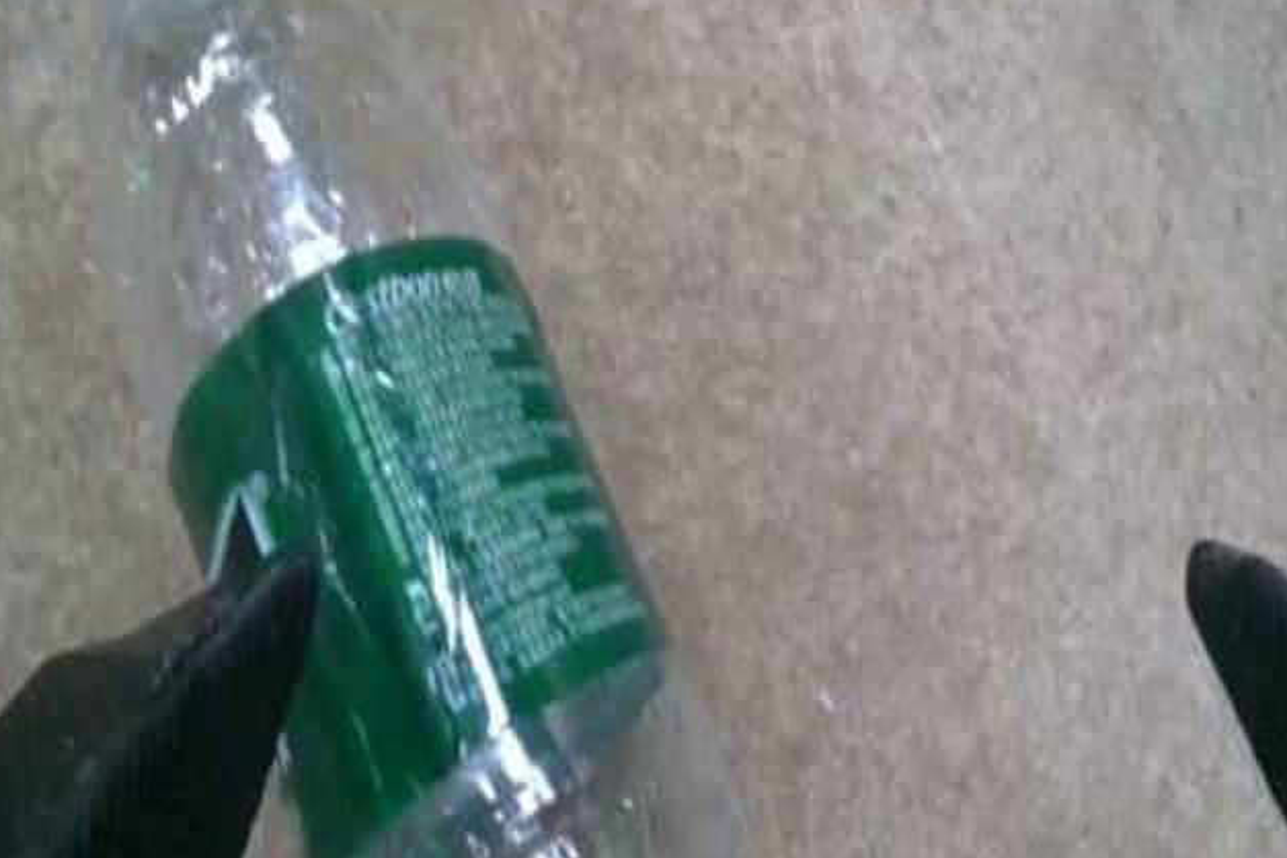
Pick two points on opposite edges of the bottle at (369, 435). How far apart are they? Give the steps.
Real size ~ 5.7 cm
Edges: (177, 503), (550, 372)
Size in pixels = sqrt((550 - 177)**2 + (503 - 372)**2) = 395 px
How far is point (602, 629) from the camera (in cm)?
14.0
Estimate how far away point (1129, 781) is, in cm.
26.6
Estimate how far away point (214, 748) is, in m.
0.092
